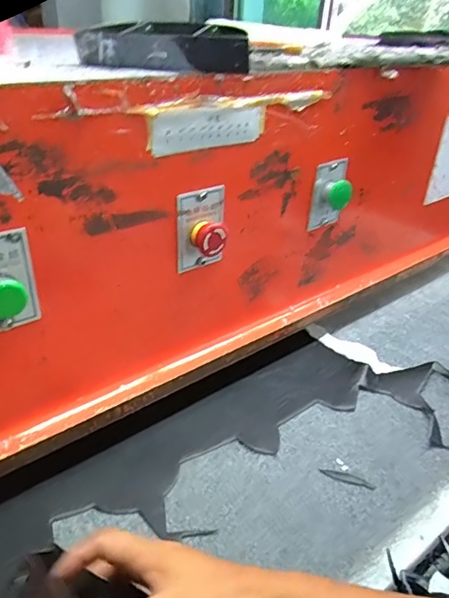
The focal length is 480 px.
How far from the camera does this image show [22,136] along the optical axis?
362mm

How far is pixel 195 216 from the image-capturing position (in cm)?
51.1

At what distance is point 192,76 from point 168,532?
0.437m

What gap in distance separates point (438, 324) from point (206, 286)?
46.9 cm

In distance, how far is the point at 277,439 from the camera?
0.586m

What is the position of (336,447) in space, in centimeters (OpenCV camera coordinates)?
(13.8, 18.3, 58.7)

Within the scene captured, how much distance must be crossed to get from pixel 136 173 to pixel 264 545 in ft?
1.249

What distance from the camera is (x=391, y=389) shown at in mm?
668

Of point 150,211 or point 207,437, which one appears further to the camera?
point 207,437

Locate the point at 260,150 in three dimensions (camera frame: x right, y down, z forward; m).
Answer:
(0.040, -0.164, 0.528)

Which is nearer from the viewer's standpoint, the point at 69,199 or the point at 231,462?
the point at 69,199

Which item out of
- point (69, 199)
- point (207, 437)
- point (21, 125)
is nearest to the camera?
point (21, 125)

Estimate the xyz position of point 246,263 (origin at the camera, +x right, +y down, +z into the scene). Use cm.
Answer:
(2.7, -4.4, 58.9)

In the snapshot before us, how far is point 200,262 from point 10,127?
24.3 cm

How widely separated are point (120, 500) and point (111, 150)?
1.145 ft

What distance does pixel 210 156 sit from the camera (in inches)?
19.15

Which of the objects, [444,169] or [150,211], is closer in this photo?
[150,211]

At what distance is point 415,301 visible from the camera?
877 mm

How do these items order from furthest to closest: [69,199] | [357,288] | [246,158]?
[357,288]
[246,158]
[69,199]

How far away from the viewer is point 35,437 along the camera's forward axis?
482mm

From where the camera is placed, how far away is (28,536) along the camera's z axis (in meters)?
0.461

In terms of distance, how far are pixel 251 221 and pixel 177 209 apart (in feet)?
0.359

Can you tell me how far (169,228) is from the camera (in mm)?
496
